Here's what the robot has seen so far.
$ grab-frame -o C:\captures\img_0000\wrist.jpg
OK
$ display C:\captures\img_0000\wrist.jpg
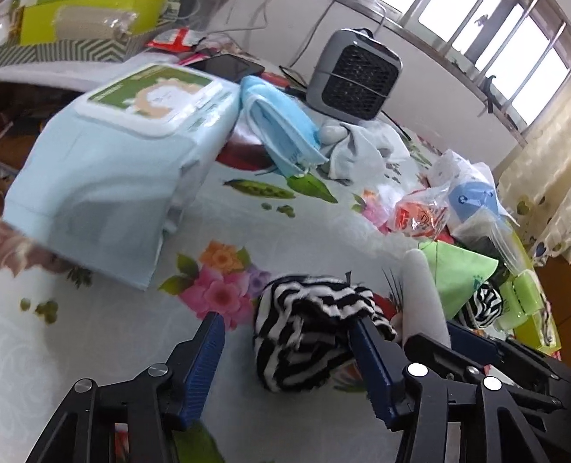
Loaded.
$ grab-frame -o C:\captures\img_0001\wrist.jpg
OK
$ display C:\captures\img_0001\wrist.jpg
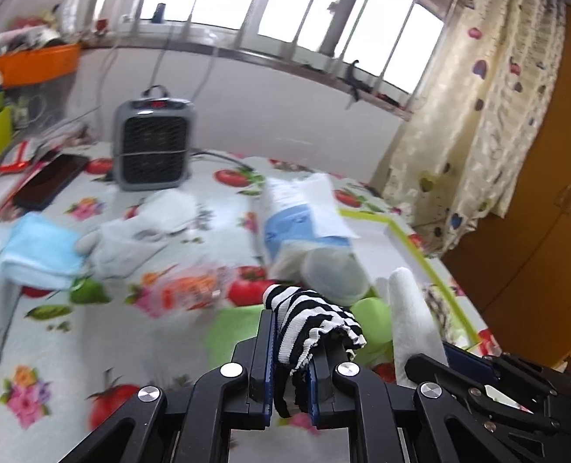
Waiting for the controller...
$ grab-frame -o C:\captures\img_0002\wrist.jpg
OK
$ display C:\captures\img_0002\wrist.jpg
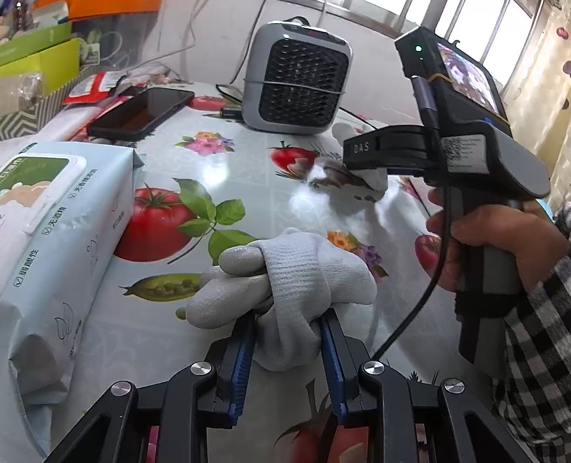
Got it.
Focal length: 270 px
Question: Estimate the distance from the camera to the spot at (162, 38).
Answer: 47.0 centimeters

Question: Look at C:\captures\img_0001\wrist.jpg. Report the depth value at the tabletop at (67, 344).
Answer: 15.7 centimeters

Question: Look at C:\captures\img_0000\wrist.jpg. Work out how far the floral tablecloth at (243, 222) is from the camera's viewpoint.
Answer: 17.0 centimeters

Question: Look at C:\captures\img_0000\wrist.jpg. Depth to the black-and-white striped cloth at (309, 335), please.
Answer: 10.0 centimeters

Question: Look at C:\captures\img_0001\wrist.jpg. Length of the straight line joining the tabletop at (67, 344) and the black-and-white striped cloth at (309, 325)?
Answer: 21.1 centimeters

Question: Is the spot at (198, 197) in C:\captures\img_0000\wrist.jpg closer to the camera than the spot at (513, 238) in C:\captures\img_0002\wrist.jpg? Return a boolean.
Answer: False

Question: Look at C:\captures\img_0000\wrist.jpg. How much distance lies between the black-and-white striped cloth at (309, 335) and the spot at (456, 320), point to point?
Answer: 17.6 centimeters

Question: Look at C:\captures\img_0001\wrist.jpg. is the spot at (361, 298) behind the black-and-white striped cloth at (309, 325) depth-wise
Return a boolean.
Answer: True

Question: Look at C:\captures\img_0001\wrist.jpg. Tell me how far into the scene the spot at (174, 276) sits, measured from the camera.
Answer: 21.6 centimeters

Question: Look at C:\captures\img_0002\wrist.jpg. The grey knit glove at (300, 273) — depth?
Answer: 10.6 centimeters

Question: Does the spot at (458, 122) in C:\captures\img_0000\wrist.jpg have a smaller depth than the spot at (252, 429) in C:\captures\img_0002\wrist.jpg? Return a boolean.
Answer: False

